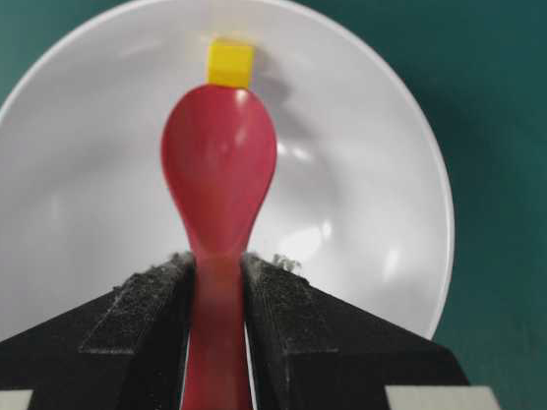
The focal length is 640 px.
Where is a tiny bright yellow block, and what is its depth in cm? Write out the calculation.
Position in the image: (230, 63)
Edge pixels: (208, 60), (251, 66)
Size in pixels = sqrt((251 - 208)^2 + (66 - 60)^2) = 43 px
Real size ≈ 1.4 cm
Distance = focal length * real size / size in pixels = 640 * 1.4 / 43 = 20.8 cm
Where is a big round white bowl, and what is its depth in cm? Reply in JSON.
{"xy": [56, 196], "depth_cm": 23.0}
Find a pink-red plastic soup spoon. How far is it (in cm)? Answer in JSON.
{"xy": [217, 225], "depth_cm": 17.8}
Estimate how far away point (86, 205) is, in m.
0.239
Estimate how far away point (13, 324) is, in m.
0.209
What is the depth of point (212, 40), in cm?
21.6
